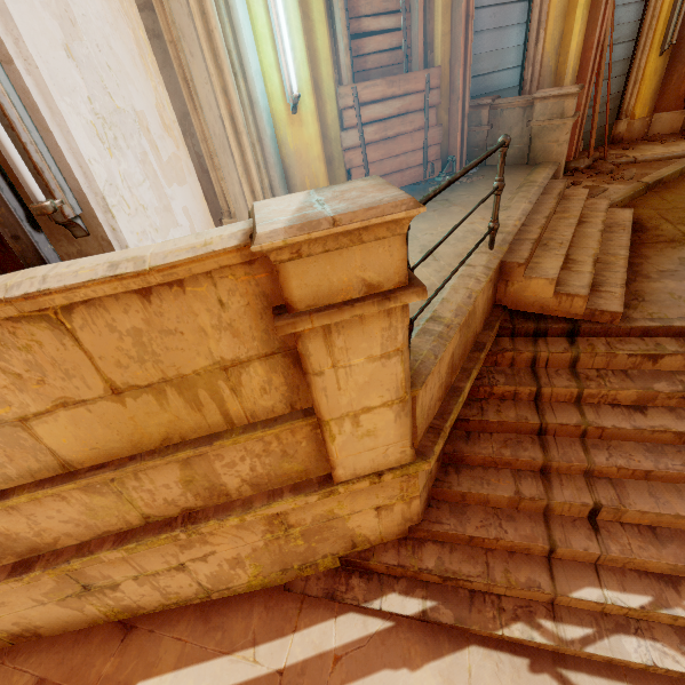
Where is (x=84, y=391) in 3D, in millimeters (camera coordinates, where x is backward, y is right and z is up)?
(-1880, -1359, -260)

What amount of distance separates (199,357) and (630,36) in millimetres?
10137

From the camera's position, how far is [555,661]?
283 cm

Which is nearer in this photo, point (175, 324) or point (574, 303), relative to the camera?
point (175, 324)

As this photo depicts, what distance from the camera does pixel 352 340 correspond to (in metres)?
1.94

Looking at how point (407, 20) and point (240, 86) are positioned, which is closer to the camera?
point (240, 86)

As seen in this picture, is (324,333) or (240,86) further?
(240,86)

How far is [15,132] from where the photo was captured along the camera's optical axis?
5.54 feet

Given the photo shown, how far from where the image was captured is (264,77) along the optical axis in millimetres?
4361

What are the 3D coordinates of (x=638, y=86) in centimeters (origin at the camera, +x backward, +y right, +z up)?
(-779, 605, 524)

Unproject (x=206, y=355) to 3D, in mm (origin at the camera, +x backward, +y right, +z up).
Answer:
(-1928, -728, -69)

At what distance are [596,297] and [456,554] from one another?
9.37 ft

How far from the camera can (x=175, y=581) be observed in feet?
9.87

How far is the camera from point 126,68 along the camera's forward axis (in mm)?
2192

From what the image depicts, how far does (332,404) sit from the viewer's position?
216 cm

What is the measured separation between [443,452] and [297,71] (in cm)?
468

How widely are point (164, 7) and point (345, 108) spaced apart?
241 cm

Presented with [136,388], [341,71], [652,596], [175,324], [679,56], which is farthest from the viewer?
[679,56]

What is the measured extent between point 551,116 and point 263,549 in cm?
695

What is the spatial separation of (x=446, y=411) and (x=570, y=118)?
5.26 m

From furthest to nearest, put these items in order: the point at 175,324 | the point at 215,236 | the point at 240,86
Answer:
1. the point at 240,86
2. the point at 175,324
3. the point at 215,236

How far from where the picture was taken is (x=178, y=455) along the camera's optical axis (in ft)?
7.23

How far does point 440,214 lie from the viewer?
4.90 m
